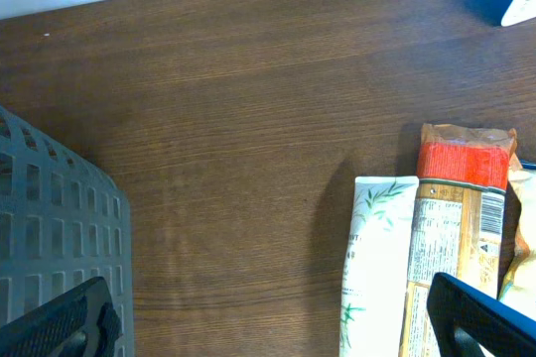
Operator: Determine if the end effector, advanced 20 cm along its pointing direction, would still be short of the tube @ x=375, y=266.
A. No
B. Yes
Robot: A.
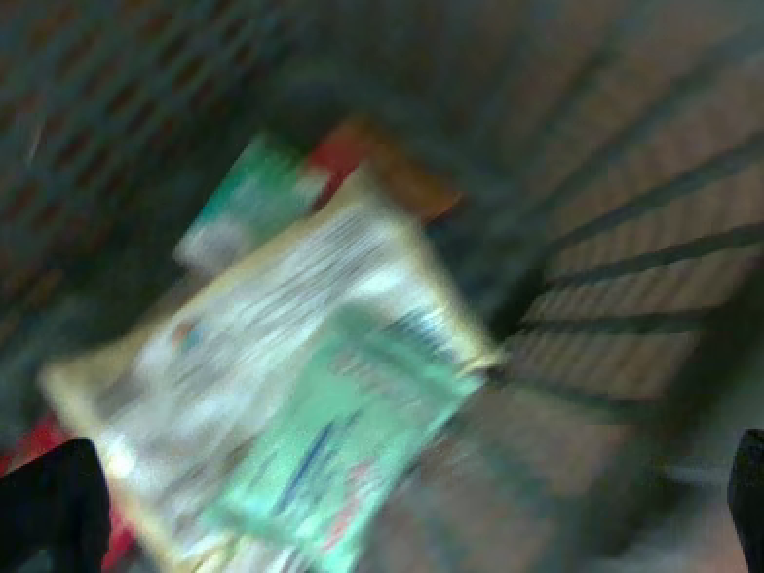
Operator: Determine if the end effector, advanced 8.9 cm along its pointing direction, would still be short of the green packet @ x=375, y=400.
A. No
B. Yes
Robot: B.
